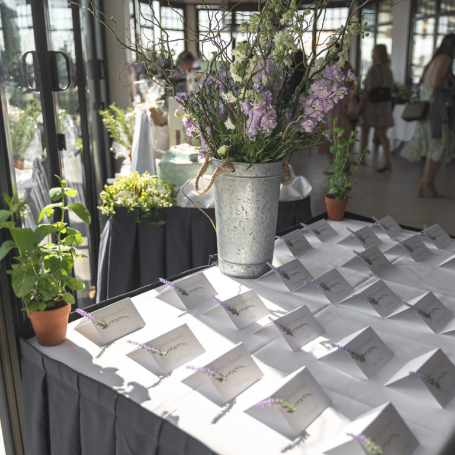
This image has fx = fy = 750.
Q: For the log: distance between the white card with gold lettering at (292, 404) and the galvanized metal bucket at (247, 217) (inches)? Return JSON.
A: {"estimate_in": 19.4}
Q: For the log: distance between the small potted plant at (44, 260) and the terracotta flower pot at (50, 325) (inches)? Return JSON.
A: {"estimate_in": 3.9}
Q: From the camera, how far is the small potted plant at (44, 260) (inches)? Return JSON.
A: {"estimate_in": 45.0}
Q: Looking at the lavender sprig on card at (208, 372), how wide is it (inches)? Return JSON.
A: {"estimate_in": 0.4}
